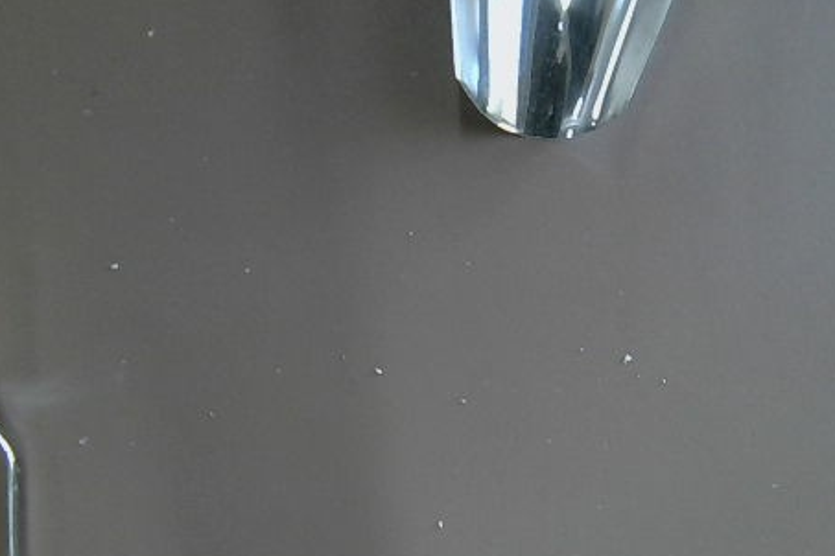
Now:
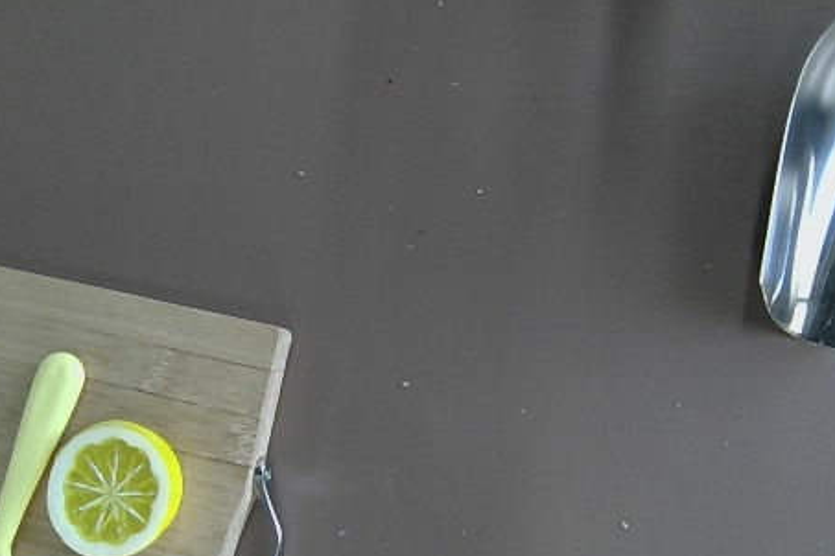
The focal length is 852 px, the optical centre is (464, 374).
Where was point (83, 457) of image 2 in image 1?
out of view
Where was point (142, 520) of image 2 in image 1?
out of view
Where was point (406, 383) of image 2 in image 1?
[115, 265]
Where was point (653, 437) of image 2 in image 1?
[391, 272]
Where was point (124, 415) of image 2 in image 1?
out of view
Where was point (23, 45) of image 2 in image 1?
out of view
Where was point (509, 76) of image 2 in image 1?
out of view
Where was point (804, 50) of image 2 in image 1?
out of view
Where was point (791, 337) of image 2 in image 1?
[514, 135]
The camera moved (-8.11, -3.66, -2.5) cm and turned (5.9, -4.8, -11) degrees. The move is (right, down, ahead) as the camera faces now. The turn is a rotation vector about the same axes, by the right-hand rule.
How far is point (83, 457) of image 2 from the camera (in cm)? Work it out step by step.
Match in image 1: out of view, so can't triangulate
Depth by eye ≈ 37.9 cm
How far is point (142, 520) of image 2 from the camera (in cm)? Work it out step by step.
Match in image 1: out of view, so can't triangulate
Depth by eye ≈ 37.5 cm
